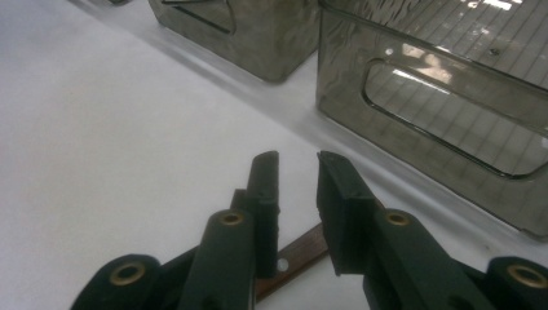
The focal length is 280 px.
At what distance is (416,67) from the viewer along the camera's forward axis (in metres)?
0.120

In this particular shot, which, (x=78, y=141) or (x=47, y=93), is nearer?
(x=78, y=141)

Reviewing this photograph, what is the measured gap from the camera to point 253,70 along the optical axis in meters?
0.212

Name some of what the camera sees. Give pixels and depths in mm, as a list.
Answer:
- wooden handle (294, 257): 139 mm

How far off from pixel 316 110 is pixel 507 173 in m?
0.112

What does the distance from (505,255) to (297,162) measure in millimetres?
117

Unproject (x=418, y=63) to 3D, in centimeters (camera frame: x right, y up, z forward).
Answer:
(6.1, 3.9, 11.8)

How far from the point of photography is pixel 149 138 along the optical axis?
0.194 m

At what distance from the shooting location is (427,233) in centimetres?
6.4

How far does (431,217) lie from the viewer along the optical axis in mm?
152

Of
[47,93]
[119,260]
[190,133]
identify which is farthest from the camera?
[47,93]

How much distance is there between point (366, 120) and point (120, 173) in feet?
0.519

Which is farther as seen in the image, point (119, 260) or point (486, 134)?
point (486, 134)

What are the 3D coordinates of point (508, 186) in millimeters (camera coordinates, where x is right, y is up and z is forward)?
(109, -14, 129)

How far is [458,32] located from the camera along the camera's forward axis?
0.755ft

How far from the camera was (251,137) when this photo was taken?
18.9 centimetres

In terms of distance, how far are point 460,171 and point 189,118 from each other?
170mm

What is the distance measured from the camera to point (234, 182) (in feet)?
0.565
